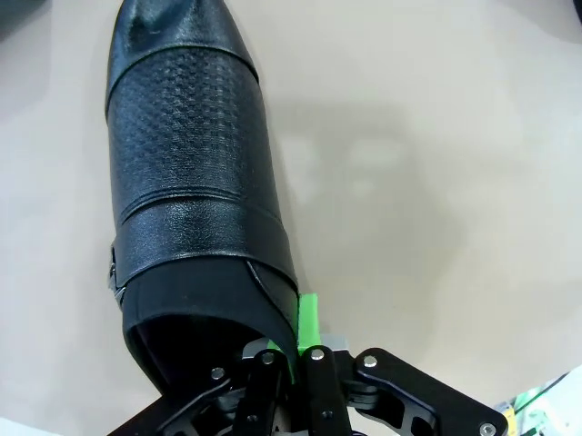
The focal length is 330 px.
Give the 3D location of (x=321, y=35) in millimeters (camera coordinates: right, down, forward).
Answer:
(16, -104, 164)

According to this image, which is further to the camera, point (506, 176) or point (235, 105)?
point (506, 176)

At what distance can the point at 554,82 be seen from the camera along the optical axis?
164 mm

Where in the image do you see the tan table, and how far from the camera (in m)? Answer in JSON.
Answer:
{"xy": [437, 182], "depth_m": 0.182}

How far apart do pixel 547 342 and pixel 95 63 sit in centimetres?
40.4

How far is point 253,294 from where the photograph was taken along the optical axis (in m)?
0.105

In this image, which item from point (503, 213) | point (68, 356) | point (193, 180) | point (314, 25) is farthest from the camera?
point (68, 356)

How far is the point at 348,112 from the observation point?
0.570ft

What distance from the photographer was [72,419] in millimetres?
235

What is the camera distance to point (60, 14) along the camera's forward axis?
154 millimetres

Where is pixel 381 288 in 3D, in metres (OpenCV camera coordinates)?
(0.055, 0.041, 0.197)

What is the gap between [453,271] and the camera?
7.68 inches

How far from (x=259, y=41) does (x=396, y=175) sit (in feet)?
0.357

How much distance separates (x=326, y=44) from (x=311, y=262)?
4.94 inches

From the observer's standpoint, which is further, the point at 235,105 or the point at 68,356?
the point at 68,356

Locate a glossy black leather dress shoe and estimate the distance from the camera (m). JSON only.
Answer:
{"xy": [192, 182], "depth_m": 0.110}

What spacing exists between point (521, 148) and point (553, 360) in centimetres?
20.1

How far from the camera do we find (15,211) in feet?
0.614

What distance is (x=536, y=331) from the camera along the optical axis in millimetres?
208
